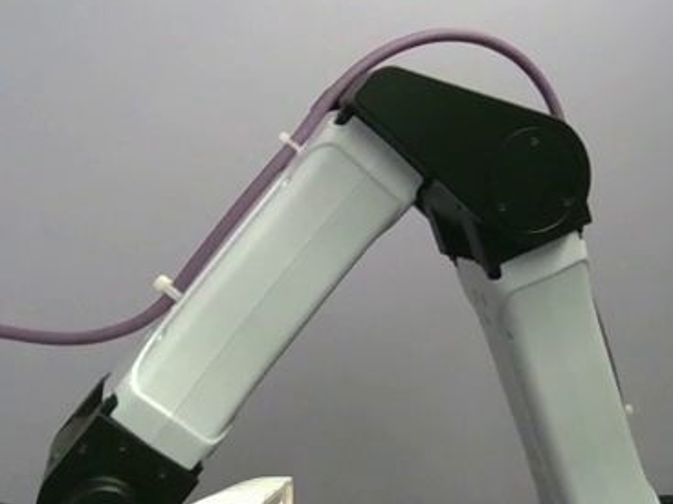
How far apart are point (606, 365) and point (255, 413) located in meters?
0.51

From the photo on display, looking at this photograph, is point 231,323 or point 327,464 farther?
point 327,464

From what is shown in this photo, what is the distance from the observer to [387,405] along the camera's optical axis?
2.695 feet

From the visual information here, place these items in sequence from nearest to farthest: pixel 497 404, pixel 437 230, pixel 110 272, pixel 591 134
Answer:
pixel 437 230 < pixel 591 134 < pixel 497 404 < pixel 110 272

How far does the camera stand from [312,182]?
366 mm

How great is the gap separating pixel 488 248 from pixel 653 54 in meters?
0.44

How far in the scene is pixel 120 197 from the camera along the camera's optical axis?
84.2 centimetres

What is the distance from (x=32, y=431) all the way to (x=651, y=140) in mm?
730

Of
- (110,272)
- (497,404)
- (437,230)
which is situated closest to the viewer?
(437,230)

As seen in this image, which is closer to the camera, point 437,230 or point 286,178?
point 286,178

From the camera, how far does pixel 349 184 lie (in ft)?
1.21

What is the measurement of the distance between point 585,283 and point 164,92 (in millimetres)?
538

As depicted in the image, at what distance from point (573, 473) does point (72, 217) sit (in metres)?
0.62

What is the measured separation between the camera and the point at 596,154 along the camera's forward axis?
29.29 inches

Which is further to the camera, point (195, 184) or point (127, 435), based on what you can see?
point (195, 184)

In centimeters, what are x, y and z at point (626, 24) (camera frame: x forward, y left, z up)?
(72.0, -26.0, 20.3)

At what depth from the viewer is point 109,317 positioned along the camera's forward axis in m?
0.87

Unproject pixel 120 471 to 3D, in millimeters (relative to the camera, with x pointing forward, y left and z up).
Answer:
(353, 97, -99)

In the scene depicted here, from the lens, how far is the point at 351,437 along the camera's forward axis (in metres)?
0.83

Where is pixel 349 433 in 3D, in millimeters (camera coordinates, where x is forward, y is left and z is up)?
(834, -14, -193)

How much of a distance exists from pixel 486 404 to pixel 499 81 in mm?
317

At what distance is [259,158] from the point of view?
0.81 m

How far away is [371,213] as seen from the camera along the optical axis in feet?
1.22
